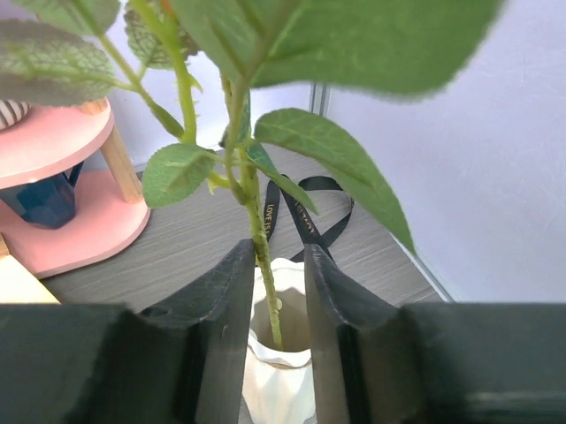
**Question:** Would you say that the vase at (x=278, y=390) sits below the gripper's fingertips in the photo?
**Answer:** yes

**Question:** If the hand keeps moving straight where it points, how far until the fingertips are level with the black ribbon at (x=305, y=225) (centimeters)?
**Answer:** 25.1 centimeters

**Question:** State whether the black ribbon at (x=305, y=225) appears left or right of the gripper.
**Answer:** right

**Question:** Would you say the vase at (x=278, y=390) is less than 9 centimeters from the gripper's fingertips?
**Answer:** no

